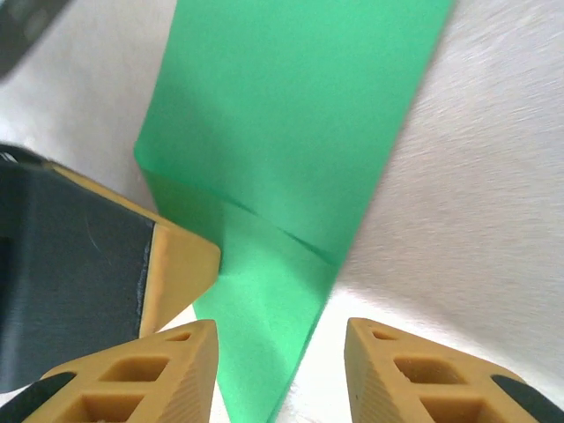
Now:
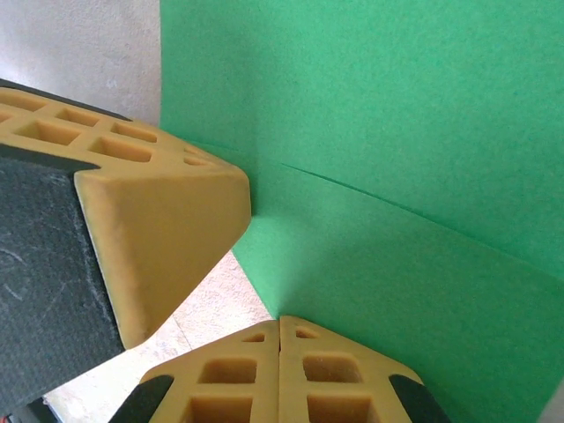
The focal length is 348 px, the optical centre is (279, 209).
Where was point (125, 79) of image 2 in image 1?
[82, 121]
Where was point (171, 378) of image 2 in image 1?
on the gripper
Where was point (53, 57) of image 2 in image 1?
[26, 104]
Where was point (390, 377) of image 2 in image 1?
on the gripper
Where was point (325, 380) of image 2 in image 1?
on the gripper
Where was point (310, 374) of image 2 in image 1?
on the gripper
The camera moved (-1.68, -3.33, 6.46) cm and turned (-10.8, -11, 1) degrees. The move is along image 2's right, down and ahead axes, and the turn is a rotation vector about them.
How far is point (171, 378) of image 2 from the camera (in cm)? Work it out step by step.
Match in image 1: it moves with the camera, so can't triangulate
Depth by eye ~ 6.3 cm
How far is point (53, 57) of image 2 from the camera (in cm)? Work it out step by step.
Match in image 1: (26, 104)
Lens distortion: small
Without the rotation = (26, 104) rotated by (10.8, 11, -1) degrees = (101, 48)
Shift in x = 101 - 53 = 48 px
Pixels from centre = 101 - 279 = -178 px
Depth = (focal length * move right - pixels from centre * move ahead) / shift = (348 * (-1.68) - (-178) * 6.46) / 48 = (-584.64 - (-1149.88)) / 48 = 565.24 / 48 = 11.8 cm
